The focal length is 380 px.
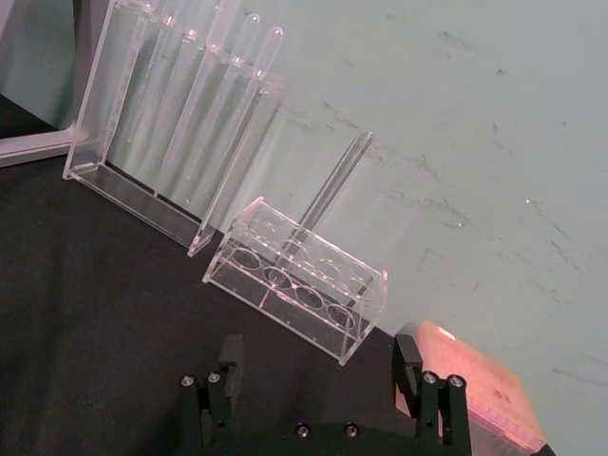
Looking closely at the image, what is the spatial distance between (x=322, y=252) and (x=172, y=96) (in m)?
0.227

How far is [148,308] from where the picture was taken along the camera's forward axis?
0.959ft

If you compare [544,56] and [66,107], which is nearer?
[544,56]

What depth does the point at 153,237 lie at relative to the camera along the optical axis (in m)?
0.363

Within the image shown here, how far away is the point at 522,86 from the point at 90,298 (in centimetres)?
39.0

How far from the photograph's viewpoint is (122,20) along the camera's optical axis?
31.9 cm

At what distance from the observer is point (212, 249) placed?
15.50 inches

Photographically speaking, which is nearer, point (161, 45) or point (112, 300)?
point (112, 300)

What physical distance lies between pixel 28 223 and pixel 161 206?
127mm

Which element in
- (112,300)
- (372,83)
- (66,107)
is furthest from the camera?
(66,107)

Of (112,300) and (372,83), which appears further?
(372,83)

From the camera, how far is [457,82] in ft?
1.084

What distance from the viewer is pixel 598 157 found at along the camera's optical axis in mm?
324

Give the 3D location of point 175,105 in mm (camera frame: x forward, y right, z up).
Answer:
(390, -132, 128)

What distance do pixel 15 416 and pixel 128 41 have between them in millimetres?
302

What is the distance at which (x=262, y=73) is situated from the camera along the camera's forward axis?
31.8 cm

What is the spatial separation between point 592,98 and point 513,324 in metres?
0.228

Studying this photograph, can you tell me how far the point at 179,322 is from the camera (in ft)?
0.971

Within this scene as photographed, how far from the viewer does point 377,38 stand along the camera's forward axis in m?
0.334

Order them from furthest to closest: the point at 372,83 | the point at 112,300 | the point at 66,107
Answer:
1. the point at 66,107
2. the point at 372,83
3. the point at 112,300

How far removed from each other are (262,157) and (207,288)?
0.488 feet

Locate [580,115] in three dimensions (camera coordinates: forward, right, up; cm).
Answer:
(31.7, 23.9, 9.7)

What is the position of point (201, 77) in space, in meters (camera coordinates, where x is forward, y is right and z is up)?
(0.371, -0.099, 0.150)
